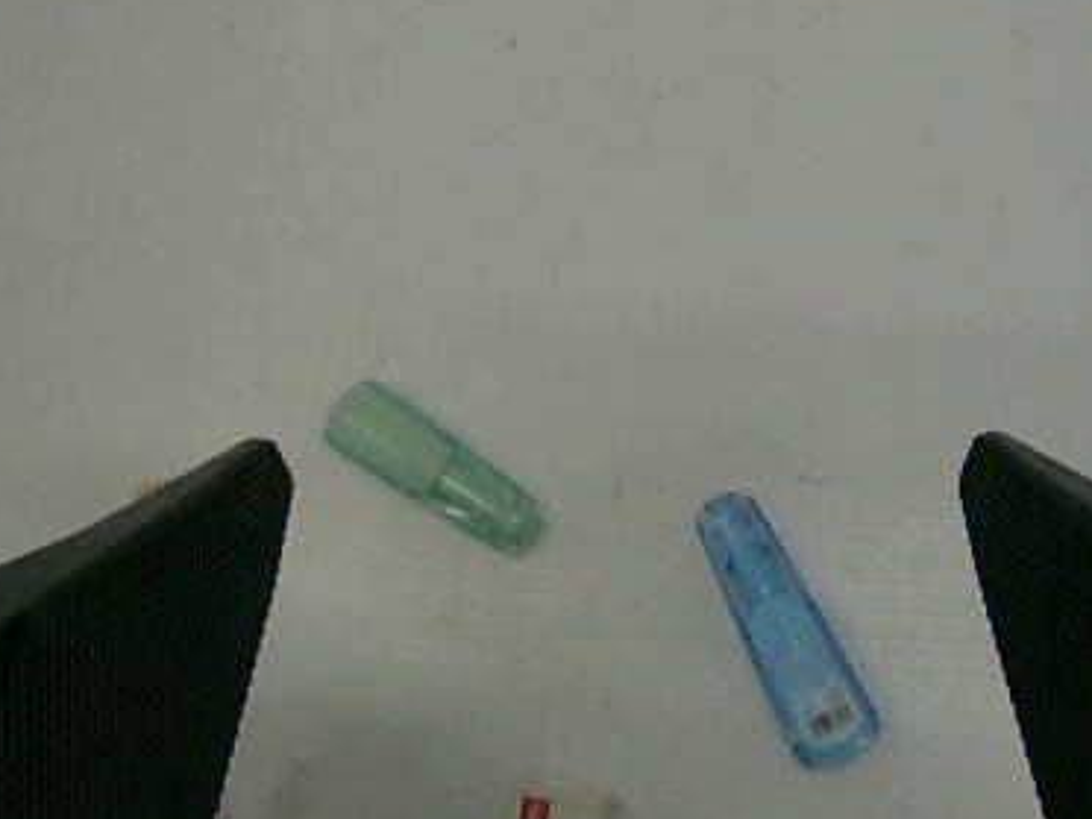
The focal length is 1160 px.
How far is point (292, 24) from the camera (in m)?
0.49
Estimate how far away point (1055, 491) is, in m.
0.12
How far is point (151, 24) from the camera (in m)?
0.51
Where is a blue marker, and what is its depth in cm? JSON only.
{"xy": [788, 623], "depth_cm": 34.0}
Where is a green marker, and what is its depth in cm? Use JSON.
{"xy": [438, 468], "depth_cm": 38.4}
